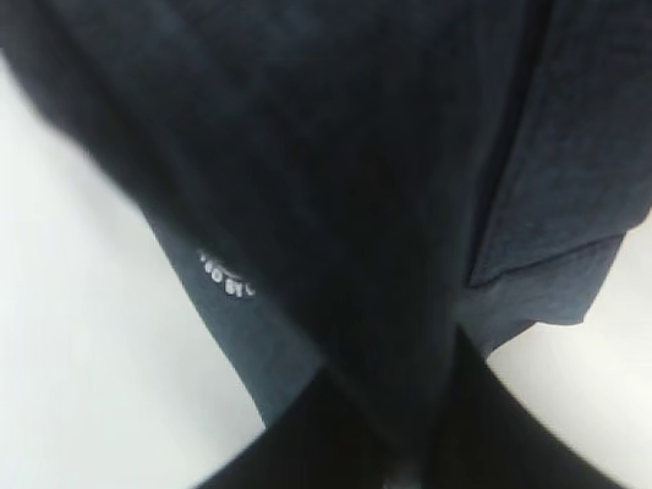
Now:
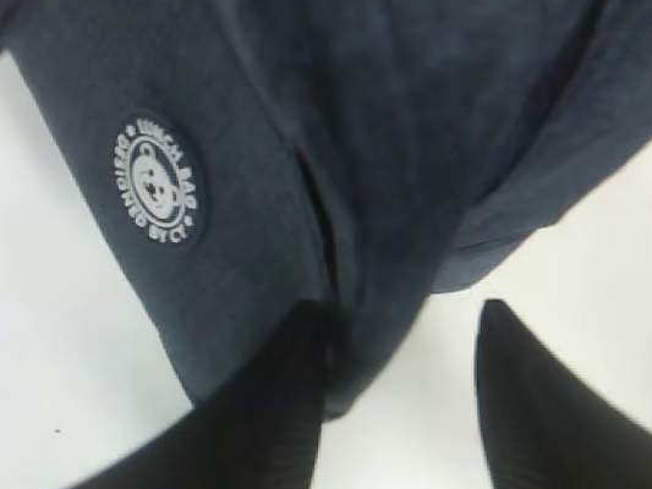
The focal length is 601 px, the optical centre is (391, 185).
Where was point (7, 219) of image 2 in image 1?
[72, 320]
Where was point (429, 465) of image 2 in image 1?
out of view
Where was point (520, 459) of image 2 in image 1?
on the gripper
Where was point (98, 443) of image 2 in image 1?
out of view
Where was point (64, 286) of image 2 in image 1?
[129, 383]
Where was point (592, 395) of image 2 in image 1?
on the gripper
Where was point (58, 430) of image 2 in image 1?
out of view
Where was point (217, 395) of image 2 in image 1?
on the gripper
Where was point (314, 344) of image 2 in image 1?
on the gripper
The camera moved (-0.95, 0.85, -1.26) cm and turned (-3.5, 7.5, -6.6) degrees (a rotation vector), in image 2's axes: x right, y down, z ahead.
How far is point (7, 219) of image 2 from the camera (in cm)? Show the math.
Match in image 1: (72, 320)
Lens distortion: small
Without the rotation = (72, 320) rotated by (3.5, -7.5, 6.6) degrees = (-46, 247)
Disparity in x = -46 - 7 = -53 px
Pixels from centre = -46 - 391 = -437 px
Depth = (focal length * move right - pixels from centre * move ahead) / disparity = (601 * (-0.95) - (-437) * (-1.26)) / (-53) = (-570.95 - 550.62) / (-53) = -1121.57 / (-53) = 21.2 cm
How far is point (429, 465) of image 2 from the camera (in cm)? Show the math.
Match in image 1: out of view, so can't triangulate
Estimated depth ~ 22.3 cm
